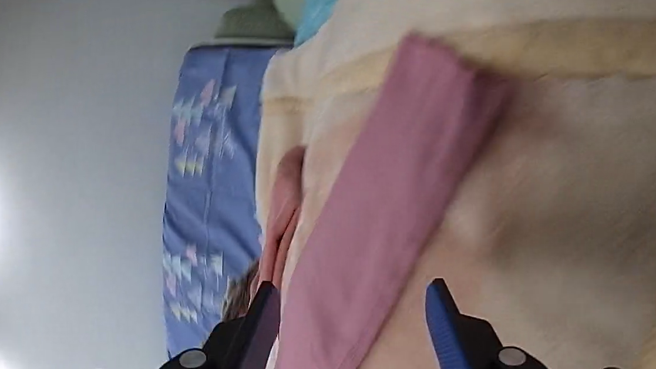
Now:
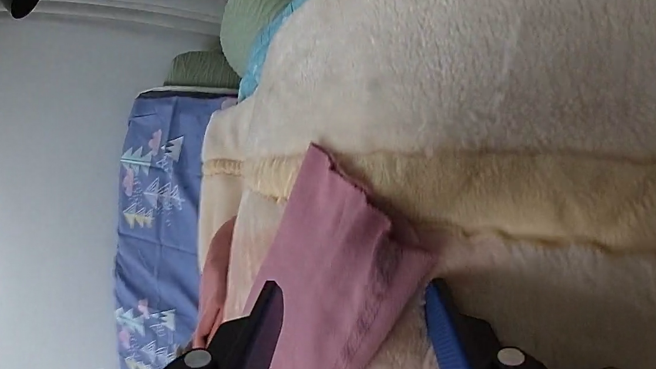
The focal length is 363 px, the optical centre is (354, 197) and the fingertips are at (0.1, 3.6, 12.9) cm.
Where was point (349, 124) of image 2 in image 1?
[438, 15]
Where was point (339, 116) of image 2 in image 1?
[428, 11]
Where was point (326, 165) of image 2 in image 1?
[419, 48]
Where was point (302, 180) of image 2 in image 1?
[398, 62]
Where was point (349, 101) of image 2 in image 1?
[436, 0]
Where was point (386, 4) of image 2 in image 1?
out of view
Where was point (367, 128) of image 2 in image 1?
[453, 15]
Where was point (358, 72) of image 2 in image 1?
out of view
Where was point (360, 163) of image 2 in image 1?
[449, 40]
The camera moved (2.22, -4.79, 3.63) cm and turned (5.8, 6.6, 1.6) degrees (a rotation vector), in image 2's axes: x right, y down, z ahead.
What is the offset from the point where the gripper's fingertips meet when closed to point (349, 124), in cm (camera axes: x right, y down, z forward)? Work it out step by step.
Same point in image 1: (438, 15)
Lens distortion: too large to triangulate
Depth: about 15.6 cm
Right of the camera = (x - centre x) * depth / focal length = (349 - 354) * 15.6 / 363 = -0.2 cm
Down from the camera = (y - centre y) * depth / focal length = (124 - 197) * 15.6 / 363 = -3.1 cm
Offset = (right, down, depth) - fingertips = (-0.2, -3.1, 15.6) - (0.1, 3.6, 12.9) = (-0.3, -6.7, 2.7) cm
Between the fingers? no
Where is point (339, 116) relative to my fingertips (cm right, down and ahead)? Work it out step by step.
Same point in image 1: (428, 11)
Lens distortion: too large to triangulate
Depth: about 16.4 cm
Right of the camera = (x - centre x) * depth / focal length = (339 - 354) * 16.4 / 363 = -0.7 cm
Down from the camera = (y - centre y) * depth / focal length = (116 - 197) * 16.4 / 363 = -3.7 cm
Offset = (right, down, depth) - fingertips = (-0.7, -3.7, 16.4) - (0.1, 3.6, 12.9) = (-0.8, -7.3, 3.5) cm
Between the fingers? no
